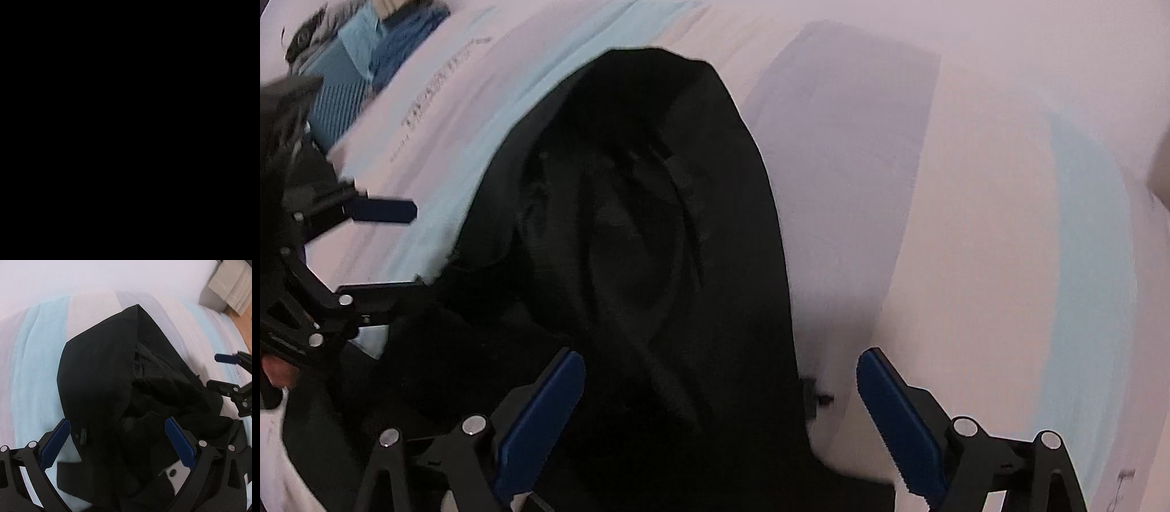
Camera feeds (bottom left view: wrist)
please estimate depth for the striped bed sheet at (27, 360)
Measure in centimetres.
17 centimetres

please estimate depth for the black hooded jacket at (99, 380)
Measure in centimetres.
14 centimetres

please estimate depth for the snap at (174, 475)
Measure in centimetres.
14 centimetres

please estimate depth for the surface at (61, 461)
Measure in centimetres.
12 centimetres

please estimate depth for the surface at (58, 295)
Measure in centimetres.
26 centimetres

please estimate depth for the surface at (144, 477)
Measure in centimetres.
12 centimetres

